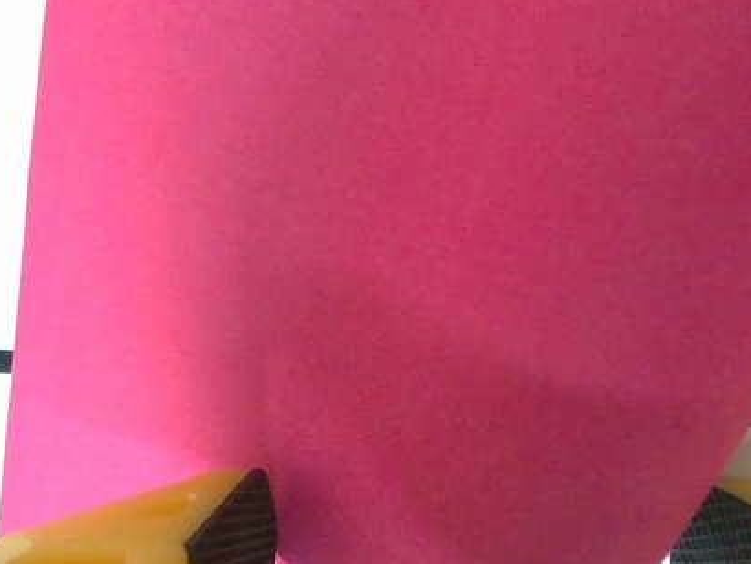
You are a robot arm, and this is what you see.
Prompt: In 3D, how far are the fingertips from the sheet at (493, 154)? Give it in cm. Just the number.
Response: 5.0

